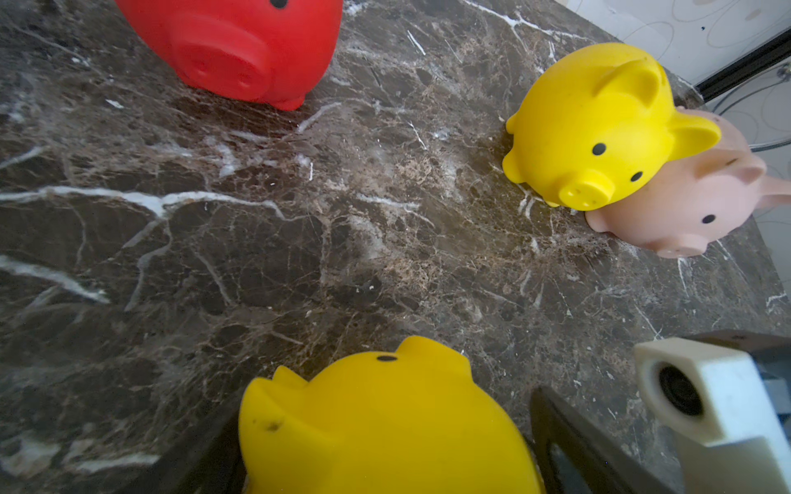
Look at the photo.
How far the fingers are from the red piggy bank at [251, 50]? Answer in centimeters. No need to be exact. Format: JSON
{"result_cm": 14}
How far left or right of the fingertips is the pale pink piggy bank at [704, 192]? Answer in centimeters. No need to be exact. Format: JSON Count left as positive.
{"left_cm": -23}
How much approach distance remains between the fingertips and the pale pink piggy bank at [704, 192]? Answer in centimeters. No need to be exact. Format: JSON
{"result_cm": 14}
